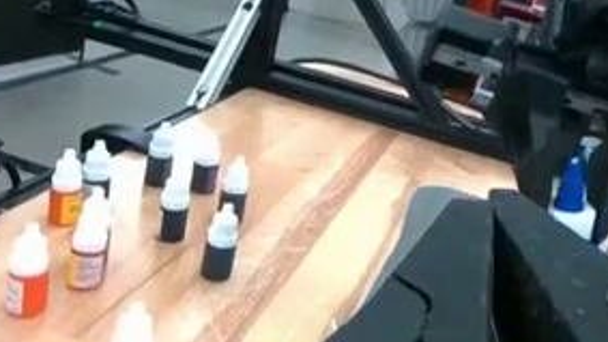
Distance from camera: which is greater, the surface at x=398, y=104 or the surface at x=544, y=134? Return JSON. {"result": "surface at x=398, y=104"}
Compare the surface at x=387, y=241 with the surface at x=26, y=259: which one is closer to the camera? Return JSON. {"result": "surface at x=26, y=259"}
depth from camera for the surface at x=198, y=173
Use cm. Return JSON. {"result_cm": 55}
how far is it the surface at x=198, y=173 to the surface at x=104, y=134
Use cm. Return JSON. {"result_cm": 10}
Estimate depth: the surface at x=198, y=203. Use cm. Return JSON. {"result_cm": 54}
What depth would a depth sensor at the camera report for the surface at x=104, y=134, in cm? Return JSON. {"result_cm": 61}
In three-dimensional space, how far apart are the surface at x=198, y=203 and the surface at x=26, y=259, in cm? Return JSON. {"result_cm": 17}
